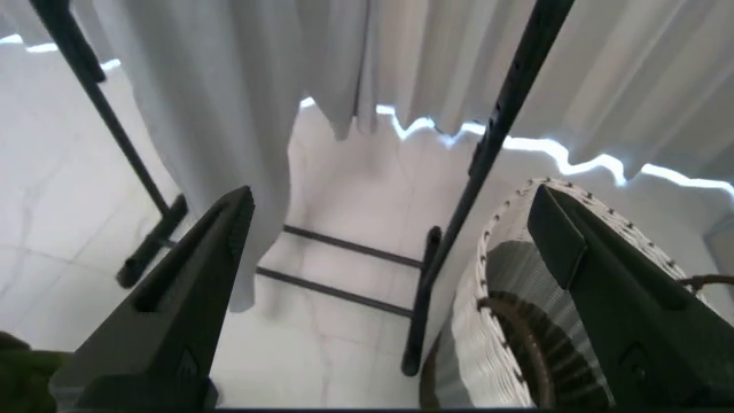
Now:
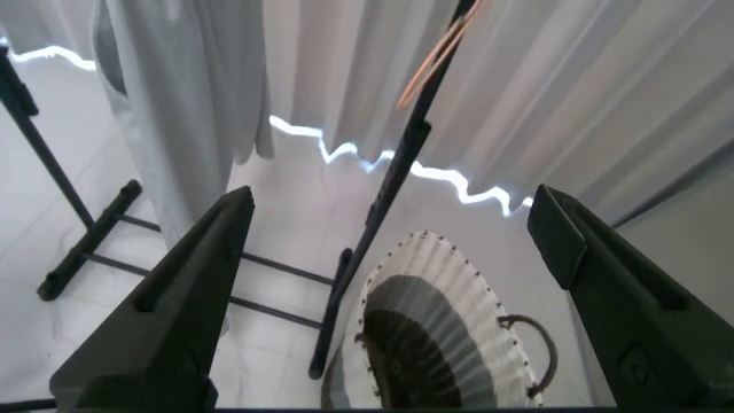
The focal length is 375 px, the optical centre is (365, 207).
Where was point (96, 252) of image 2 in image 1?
[171, 238]
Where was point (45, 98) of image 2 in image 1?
[124, 97]
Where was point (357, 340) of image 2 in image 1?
[480, 307]
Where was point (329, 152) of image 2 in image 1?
[404, 128]
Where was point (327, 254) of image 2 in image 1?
[411, 234]
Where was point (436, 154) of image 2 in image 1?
[527, 122]
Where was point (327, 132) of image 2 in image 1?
[400, 108]
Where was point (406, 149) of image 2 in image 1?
[538, 38]
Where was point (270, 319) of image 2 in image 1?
[353, 307]
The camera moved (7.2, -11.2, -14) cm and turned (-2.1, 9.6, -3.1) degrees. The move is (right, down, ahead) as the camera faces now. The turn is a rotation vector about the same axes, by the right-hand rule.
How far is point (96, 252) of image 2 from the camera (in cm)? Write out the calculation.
Same point in image 1: (171, 238)
Lens distortion: small
With the camera's turn undone = (171, 238) rotated by (2.1, -9.6, 3.1) degrees = (82, 213)
Disparity in y = 213 - 252 = -39 px
Pixels from centre = 213 - 207 = 6 px
Depth = (focal length · move down - pixels from centre · move ahead) / disparity = (375 · (-11.2) - 6 · (-14)) / (-39) = (-4200 - (-84)) / (-39) = -4116 / (-39) = 105.5 cm
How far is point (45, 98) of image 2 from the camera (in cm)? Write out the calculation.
Same point in image 1: (124, 97)
Lens distortion: small
With the camera's turn undone = (124, 97) rotated by (2.1, -9.6, 3.1) degrees = (27, 49)
Disparity in y = 49 - 98 = -49 px
Pixels from centre = 49 - 207 = -158 px
Depth = (focal length · move down - pixels from centre · move ahead) / disparity = (375 · (-11.2) - (-158) · (-14)) / (-49) = (-4200 - 2212) / (-49) = -6412 / (-49) = 130.9 cm
